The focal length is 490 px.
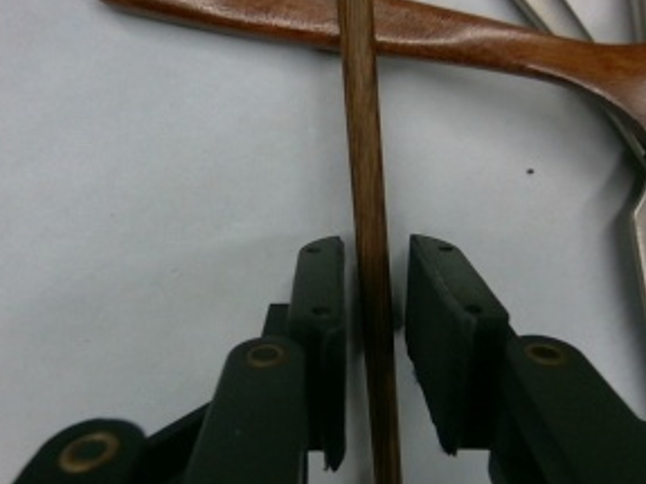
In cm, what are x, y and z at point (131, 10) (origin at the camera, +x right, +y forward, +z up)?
(-4.0, 10.3, 4.9)

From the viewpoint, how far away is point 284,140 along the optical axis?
0.108 m

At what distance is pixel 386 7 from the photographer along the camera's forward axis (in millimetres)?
98

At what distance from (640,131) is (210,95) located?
9.1cm

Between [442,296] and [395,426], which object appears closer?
[442,296]

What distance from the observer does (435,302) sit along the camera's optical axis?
3.07 inches

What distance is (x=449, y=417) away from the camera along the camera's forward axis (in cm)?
7.4

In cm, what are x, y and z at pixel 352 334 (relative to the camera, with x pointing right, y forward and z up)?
(0.6, 9.5, -1.8)

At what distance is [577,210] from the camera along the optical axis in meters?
0.113

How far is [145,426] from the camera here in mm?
107

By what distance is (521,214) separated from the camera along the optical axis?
112 mm

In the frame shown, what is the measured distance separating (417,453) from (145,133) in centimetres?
9.4

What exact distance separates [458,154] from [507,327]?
0.174ft

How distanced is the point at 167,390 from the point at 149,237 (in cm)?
3.4

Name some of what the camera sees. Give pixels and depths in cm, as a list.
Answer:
- brown chopstick (370,199): 8.8 cm
- wooden spoon (489,50): 9.7 cm

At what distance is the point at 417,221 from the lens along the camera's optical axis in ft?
0.363

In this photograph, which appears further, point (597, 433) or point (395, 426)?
point (395, 426)

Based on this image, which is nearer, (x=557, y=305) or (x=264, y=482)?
(x=264, y=482)
